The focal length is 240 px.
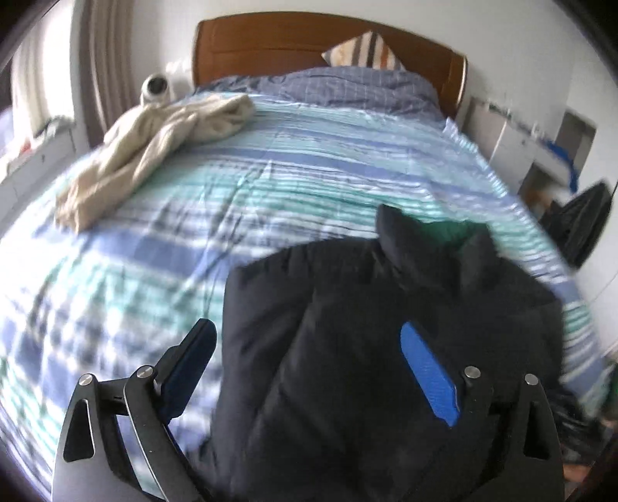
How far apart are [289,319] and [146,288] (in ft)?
0.503

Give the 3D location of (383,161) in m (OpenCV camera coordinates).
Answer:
(0.180, -0.219, 0.506)

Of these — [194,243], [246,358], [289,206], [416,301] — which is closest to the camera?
[246,358]

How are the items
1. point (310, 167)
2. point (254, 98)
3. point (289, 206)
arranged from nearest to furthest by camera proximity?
point (289, 206) < point (310, 167) < point (254, 98)

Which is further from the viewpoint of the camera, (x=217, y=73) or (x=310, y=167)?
(x=217, y=73)

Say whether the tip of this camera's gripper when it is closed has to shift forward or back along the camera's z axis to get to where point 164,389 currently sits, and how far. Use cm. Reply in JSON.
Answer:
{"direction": "back", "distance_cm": 7.1}

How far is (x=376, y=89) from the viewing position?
0.921m

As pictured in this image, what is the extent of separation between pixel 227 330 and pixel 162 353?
0.068 m

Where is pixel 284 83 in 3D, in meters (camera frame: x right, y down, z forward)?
(-0.119, -0.931, 1.039)

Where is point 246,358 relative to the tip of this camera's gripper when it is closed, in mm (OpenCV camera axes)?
(-42, 38, 24)

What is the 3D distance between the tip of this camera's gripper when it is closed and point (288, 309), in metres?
0.058

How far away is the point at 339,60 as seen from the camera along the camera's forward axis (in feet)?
3.215

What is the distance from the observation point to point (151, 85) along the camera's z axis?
1063 mm

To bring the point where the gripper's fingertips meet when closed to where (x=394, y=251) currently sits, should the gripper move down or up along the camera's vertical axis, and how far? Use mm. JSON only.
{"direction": "up", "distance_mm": 40}

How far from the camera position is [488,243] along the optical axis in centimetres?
26.1

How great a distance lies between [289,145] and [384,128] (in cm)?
42.5

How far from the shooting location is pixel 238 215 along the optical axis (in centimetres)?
30.1

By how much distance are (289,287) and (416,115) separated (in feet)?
3.746

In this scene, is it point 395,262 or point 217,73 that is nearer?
point 395,262

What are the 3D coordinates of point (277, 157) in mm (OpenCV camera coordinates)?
(-57, -197, 447)

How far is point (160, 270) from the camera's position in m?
0.222

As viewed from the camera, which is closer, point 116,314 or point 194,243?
point 116,314

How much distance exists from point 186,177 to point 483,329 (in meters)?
0.471

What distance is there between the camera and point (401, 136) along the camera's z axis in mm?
692

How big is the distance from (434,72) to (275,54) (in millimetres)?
978

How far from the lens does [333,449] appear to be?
0.367ft

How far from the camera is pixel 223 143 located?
0.487 m
